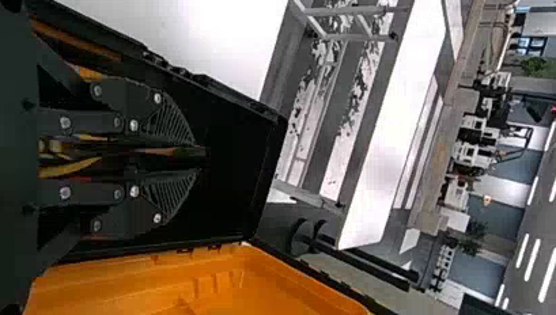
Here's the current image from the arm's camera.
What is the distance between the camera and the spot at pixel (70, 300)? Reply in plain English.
Measured from the camera, the spot at pixel (70, 300) is 24.1 cm away.
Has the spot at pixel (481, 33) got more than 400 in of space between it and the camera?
No.
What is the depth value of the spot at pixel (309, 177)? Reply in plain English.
In camera coordinates, the spot at pixel (309, 177) has a depth of 231.1 cm.
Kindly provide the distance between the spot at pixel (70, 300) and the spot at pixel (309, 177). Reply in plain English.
The distance separating the spot at pixel (70, 300) and the spot at pixel (309, 177) is roughly 211.0 cm.
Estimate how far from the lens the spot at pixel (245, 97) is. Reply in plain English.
Seen from the camera, the spot at pixel (245, 97) lies at a depth of 32.9 cm.
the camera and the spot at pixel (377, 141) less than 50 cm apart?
No.
